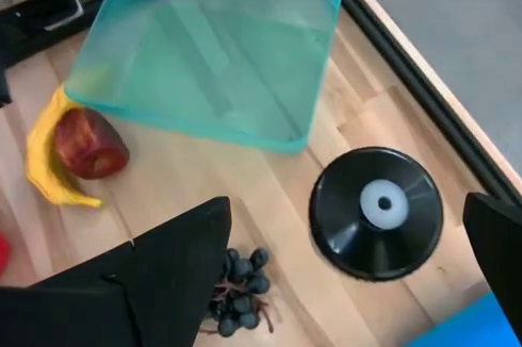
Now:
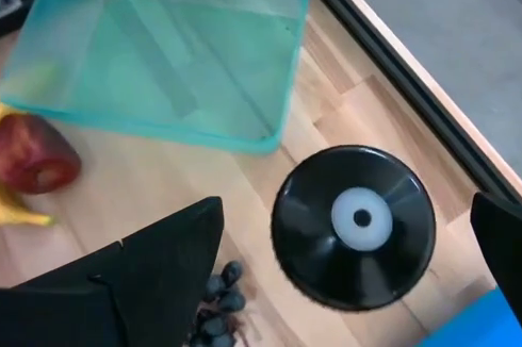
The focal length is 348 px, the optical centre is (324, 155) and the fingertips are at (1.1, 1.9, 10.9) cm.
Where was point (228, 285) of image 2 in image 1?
[255, 269]
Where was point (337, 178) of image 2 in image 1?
[364, 171]
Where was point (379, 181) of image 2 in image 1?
[399, 176]
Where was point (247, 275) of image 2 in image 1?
[272, 261]
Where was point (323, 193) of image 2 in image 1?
[355, 185]
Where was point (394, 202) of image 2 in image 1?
[411, 196]
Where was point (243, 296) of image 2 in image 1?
[268, 280]
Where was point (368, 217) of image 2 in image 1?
[389, 203]
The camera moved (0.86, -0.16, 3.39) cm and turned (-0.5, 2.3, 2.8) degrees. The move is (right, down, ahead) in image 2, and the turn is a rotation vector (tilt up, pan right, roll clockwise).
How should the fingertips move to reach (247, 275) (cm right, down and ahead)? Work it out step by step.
Same point in image 1: (272, 261)
Lens distortion: small
Without the rotation = (272, 261) rotated by (0.5, -2.3, -2.8) degrees = (263, 261)
Shift in x = 263 − 247 = 16 px
Pixels from centre = 263 − 324 = -61 px
Depth = (focal length × move right − pixels from centre × move ahead) / shift = (348 × 0.86 − (-61) × 3.39) / 16 = (299.28 − (-206.79)) / 16 = 506.07 / 16 = 31.6 cm
Right of the camera = (x − centre x) × depth / focal length = (247 − 324) × 31.6 / 348 = -7.0 cm
Down from the camera = (y − centre y) × depth / focal length = (275 − 155) × 31.6 / 348 = 10.9 cm
Offset = (right, down, depth) − fingertips = (-7.0, 10.9, 31.6) − (1.1, 1.9, 10.9) = (-8.1, 9.0, 20.7) cm
Would the fingertips close on that exact spot? no
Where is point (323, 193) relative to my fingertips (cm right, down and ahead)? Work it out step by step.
Same point in image 1: (355, 185)
Lens distortion: small
Without the rotation = (355, 185) rotated by (0.5, -2.3, -2.8) degrees = (342, 181)
Shift in x = 342 − 323 = 19 px
Pixels from centre = 342 − 324 = 18 px
Depth = (focal length × move right − pixels from centre × move ahead) / shift = (348 × 0.86 − 18 × 3.39) / 19 = (299.28 − 61.02) / 19 = 238.26 / 19 = 12.5 cm
Right of the camera = (x − centre x) × depth / focal length = (323 − 324) × 12.5 / 348 = 0.0 cm
Down from the camera = (y − centre y) × depth / focal length = (193 − 155) × 12.5 / 348 = 1.4 cm
Offset = (right, down, depth) − fingertips = (0.0, 1.4, 12.5) − (1.1, 1.9, 10.9) = (-1.1, -0.5, 1.6) cm
Would the fingertips close on that exact spot? no
